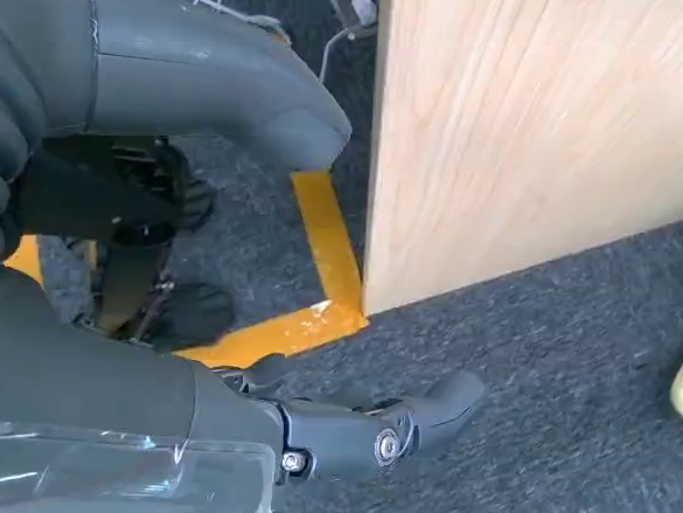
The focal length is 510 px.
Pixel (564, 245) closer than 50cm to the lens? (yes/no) no
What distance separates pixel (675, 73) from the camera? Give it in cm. approx. 36.4cm
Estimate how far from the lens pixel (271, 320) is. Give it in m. approx. 0.780m
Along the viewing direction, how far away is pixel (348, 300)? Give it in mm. approx. 796mm
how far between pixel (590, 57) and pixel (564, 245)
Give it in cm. approx. 48.7cm
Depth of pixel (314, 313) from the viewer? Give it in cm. approx. 78.7cm
